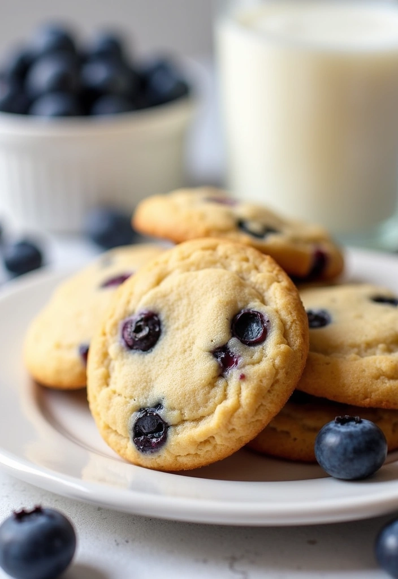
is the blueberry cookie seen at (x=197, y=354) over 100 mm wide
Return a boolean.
False
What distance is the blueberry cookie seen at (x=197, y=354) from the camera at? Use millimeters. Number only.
281
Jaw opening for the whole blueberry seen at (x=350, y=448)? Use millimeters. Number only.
16
